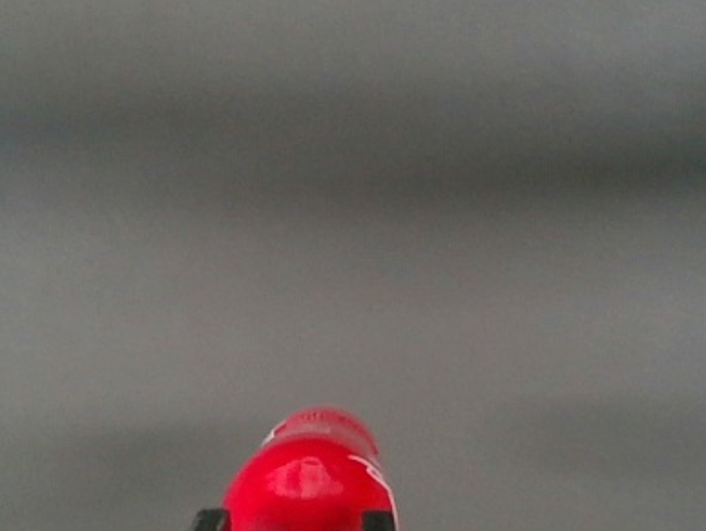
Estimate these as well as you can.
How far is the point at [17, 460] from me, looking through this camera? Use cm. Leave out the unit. 55.2
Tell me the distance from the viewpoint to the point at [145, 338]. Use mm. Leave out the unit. 551
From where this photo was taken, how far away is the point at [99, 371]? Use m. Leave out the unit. 0.551
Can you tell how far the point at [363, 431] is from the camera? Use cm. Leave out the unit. 24.0
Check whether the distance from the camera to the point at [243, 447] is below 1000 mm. Yes.
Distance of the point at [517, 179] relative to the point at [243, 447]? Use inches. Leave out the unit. 11.7
